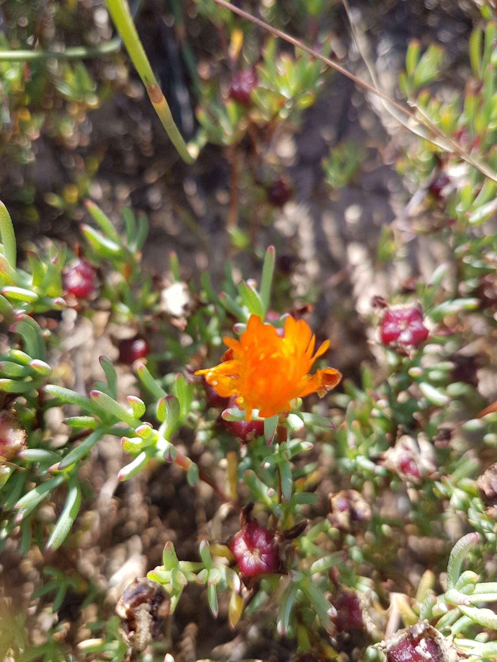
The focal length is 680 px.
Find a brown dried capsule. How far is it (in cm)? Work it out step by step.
Position in the image: (142, 612)
Endpoints: (134, 651), (149, 579)
Span in the image = sqrt((149 - 134)^2 + (651 - 579)^2) = 74 px
Physical span: about 1.4 cm
Depth = focal length * physical span / span in the image = 680 * 1.4 / 74 = 12.9 cm
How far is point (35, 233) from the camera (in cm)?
21.4
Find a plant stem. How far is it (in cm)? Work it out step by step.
Position in the image: (202, 476)
Endpoints: (177, 455), (232, 502)
Span in the image = sqrt((232 - 177)^2 + (502 - 455)^2) = 72 px
Physical span: about 1.7 cm
Depth = focal length * physical span / span in the image = 680 * 1.7 / 72 = 16.1 cm
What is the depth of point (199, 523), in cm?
19.4
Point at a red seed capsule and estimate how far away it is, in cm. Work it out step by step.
Position in the image: (256, 550)
Endpoints: (244, 526), (266, 573)
Span in the image = sqrt((266 - 244)^2 + (573 - 526)^2) = 52 px
Physical span: about 1.0 cm
Depth = focal length * physical span / span in the image = 680 * 1.0 / 52 = 13.1 cm
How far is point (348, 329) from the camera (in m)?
0.221
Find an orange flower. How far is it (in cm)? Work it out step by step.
Position in the image: (270, 368)
Endpoints: (195, 373), (336, 370)
Span in the image = sqrt((336 - 195)^2 + (373 - 370)^2) = 141 px
Physical span: about 2.6 cm
Depth = focal length * physical span / span in the image = 680 * 2.6 / 141 = 12.5 cm
